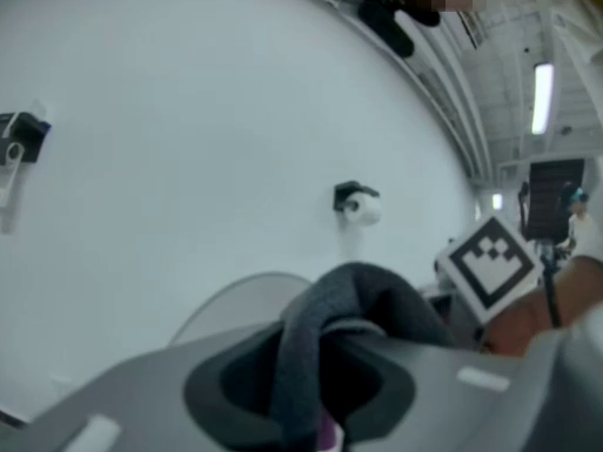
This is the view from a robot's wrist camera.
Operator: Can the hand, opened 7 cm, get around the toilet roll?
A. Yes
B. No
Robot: B
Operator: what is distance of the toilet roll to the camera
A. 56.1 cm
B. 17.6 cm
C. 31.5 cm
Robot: A
